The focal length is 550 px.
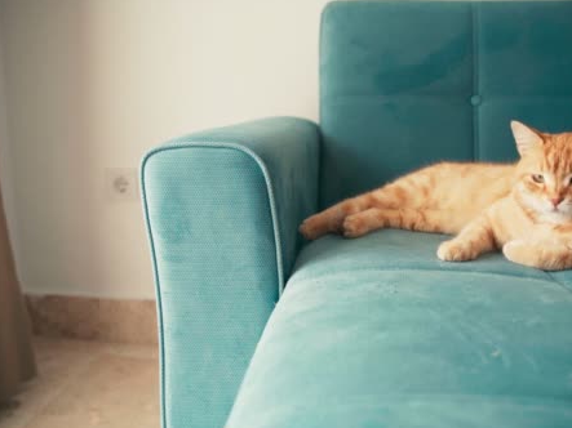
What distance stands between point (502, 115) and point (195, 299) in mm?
947

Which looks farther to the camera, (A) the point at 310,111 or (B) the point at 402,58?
(A) the point at 310,111

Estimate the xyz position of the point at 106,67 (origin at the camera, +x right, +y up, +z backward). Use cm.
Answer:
(-56, 46, -175)

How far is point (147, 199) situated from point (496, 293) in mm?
584

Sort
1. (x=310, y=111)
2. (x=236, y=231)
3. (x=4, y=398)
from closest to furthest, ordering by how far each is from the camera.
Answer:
(x=236, y=231) < (x=4, y=398) < (x=310, y=111)

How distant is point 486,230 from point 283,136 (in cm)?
45

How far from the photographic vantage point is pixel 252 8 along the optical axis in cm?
168

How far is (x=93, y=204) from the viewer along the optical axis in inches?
71.9

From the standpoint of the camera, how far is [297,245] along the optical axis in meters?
1.15

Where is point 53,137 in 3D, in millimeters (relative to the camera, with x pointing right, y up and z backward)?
(-741, 246, -1797)

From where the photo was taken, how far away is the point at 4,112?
180 cm

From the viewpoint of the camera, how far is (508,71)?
55.6 inches

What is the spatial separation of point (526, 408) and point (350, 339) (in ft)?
0.67

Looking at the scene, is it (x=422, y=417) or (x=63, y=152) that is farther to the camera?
(x=63, y=152)

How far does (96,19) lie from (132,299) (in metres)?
0.89

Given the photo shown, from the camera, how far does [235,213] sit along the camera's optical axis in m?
0.93

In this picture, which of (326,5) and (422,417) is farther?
(326,5)

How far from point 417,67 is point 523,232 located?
1.86 feet

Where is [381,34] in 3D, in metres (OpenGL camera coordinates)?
(0.25, 0.48, -1.44)

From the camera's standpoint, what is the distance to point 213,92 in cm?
173

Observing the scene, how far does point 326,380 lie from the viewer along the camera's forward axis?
0.56 meters

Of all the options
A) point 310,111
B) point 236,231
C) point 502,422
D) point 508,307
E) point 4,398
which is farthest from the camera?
point 310,111

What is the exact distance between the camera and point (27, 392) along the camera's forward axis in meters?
1.47
